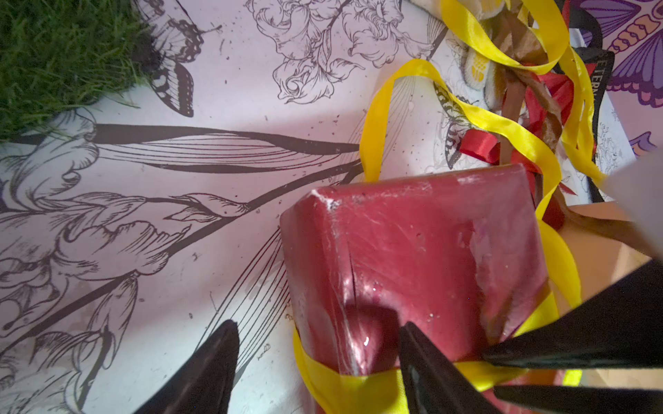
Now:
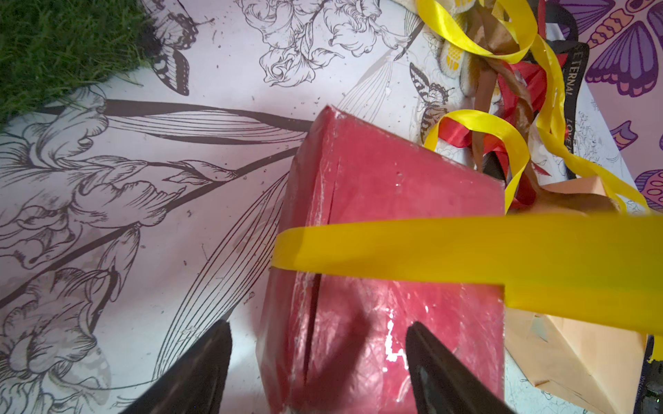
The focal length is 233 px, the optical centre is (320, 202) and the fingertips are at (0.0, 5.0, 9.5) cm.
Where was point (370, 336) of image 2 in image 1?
out of view
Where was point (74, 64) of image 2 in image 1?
[56, 84]
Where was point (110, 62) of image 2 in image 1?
[100, 81]
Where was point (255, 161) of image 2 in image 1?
[269, 191]
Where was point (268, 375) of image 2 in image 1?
out of view
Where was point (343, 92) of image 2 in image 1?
[364, 108]
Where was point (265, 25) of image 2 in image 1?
[279, 32]
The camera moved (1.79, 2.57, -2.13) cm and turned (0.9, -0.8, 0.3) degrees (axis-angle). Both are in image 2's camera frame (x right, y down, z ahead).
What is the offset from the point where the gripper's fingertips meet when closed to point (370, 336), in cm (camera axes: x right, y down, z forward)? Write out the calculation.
Match in image 1: out of view, so can't triangulate
Depth by eye ≈ 10.7 cm
Right of the camera ≈ 2.3 cm
Down from the camera ≈ 5.8 cm
Offset = (right, down, depth) - fingertips = (2.3, 5.8, 10.7) - (0.0, 5.0, 9.5) = (2.3, 0.8, 1.2) cm
Between the fingers? maybe
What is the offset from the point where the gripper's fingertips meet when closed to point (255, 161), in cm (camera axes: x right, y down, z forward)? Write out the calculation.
Match in image 1: (269, 191)
Lens distortion: small
With the camera's turn undone = (269, 191) rotated by (-0.9, 0.8, -0.3) degrees = (272, 195)
Disparity in y = 195 - 161 = 34 px
Pixels from centre = 195 - 202 = -7 px
Depth = (focal length · move down - pixels from centre · move ahead) / disparity = (233 · 2.57 - (-7) · (-2.13)) / 34 = (598.81 - 14.91) / 34 = 583.9 / 34 = 17.2 cm
Right of the camera = (x - centre x) · depth / focal length = (255 - 320) · 17.2 / 233 = -4.8 cm
Down from the camera = (y - centre y) · depth / focal length = (161 - 202) · 17.2 / 233 = -3.0 cm
Offset = (right, down, depth) - fingertips = (-4.8, -3.0, 17.2) - (0.0, 5.0, 9.5) = (-4.8, -8.0, 7.7) cm
Between the fingers? no
